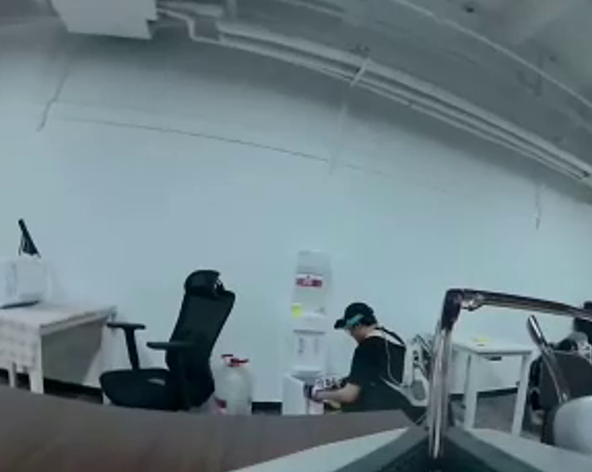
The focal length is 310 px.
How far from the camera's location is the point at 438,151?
2.848 metres

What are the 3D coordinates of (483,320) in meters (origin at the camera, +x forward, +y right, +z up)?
(2.585, 1.781, -0.829)

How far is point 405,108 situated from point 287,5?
1.424m

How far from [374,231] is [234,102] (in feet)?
5.357

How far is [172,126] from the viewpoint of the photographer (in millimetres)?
2684

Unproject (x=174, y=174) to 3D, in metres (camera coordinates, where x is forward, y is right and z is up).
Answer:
(2.625, -0.967, 0.483)

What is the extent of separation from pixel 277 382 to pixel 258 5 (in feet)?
10.192

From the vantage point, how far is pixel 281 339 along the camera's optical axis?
2463mm

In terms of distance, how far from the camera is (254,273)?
99.75 inches

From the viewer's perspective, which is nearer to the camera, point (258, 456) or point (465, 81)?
point (258, 456)

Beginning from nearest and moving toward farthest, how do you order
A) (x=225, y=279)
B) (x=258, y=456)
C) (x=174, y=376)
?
(x=258, y=456) < (x=174, y=376) < (x=225, y=279)

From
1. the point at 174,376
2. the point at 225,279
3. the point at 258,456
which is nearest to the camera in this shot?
the point at 258,456

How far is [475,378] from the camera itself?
1.741 meters

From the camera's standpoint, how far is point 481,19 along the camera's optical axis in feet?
7.731

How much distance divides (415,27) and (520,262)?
2.628 meters

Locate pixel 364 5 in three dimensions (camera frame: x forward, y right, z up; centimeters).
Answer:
(245.4, 42.0, 202.5)

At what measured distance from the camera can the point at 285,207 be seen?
103.76 inches

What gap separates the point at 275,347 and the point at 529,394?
88.01 inches

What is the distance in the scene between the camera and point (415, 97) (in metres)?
2.409

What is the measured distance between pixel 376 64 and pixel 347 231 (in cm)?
134.5

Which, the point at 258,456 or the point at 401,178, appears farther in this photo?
the point at 401,178

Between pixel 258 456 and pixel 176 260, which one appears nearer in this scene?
pixel 258 456

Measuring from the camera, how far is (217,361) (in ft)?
7.362
